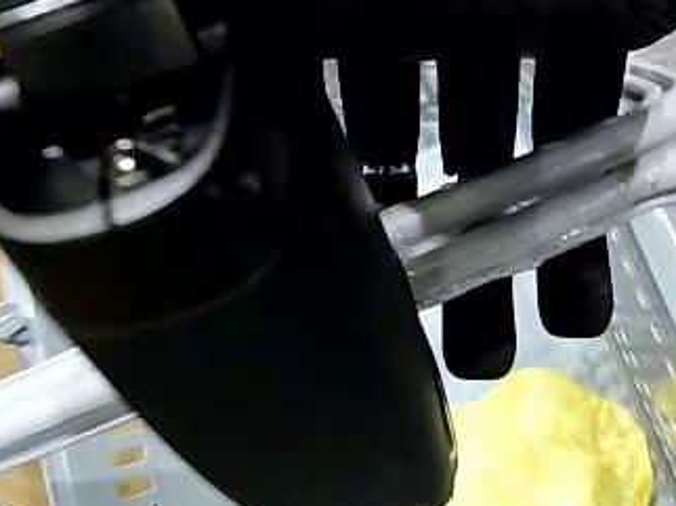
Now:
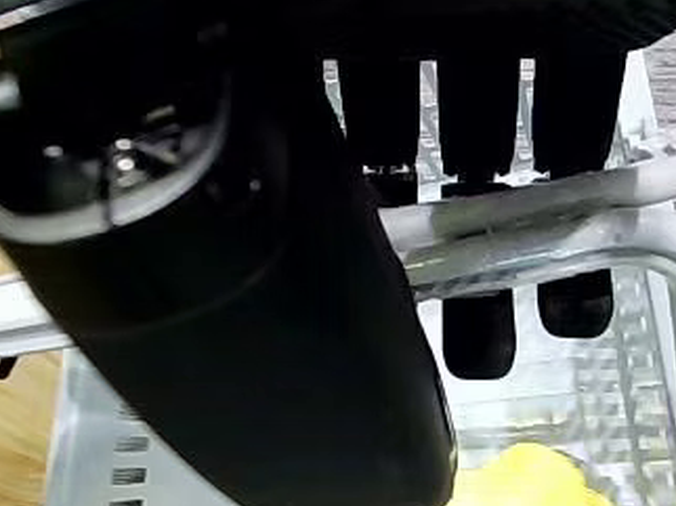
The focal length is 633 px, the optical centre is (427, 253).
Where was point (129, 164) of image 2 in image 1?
on the gripper
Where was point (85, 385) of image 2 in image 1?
hidden
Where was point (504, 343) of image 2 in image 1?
on the gripper
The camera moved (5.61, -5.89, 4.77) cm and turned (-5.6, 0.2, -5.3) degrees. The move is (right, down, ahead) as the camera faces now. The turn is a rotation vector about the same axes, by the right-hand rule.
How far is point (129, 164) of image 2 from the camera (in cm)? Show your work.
Match in image 1: it moves with the camera, so can't triangulate
Estimated depth ≈ 5.1 cm
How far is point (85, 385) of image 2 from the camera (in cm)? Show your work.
Match in image 1: hidden, so can't triangulate
Estimated depth ≈ 28.3 cm
